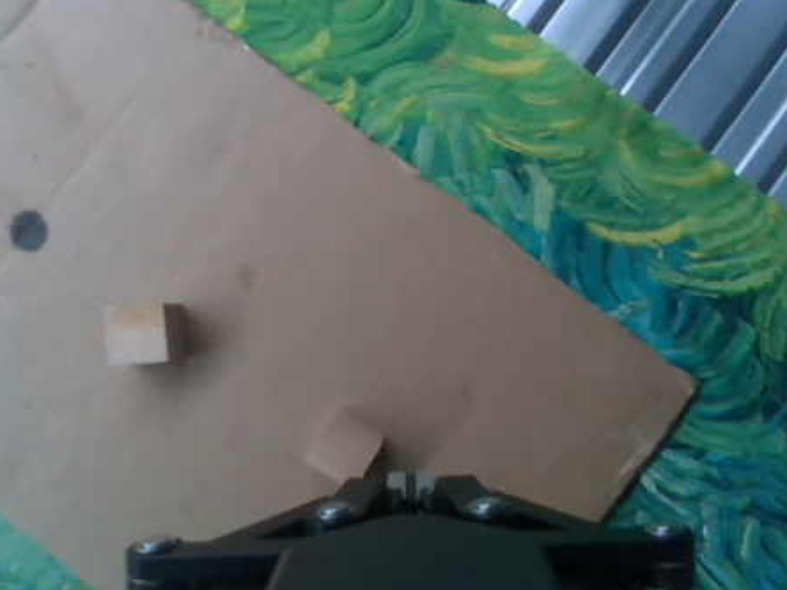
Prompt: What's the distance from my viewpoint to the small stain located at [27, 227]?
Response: 445 millimetres, roughly.

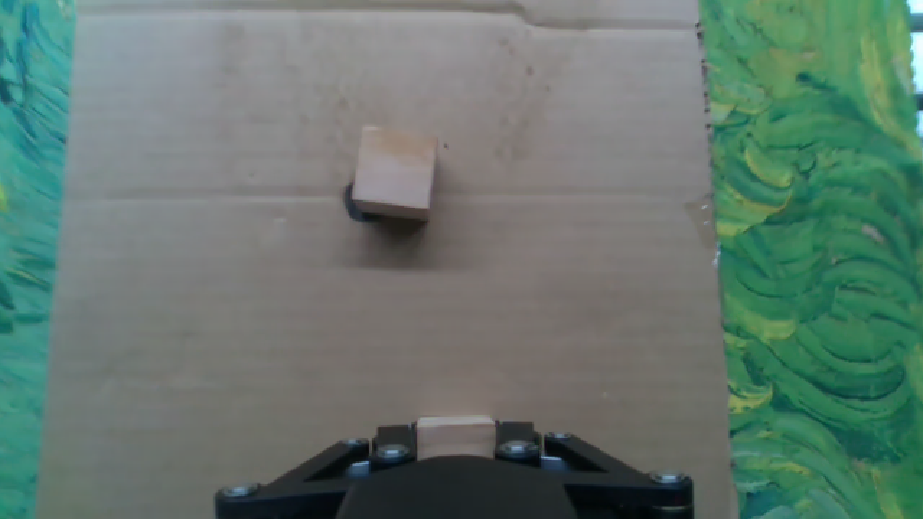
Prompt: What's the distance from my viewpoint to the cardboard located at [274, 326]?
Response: 278 millimetres, roughly.

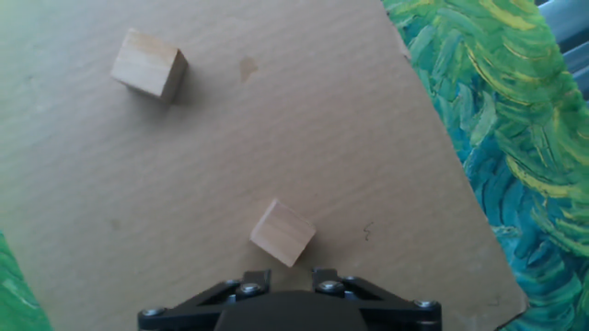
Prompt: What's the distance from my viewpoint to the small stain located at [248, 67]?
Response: 276 millimetres, roughly.

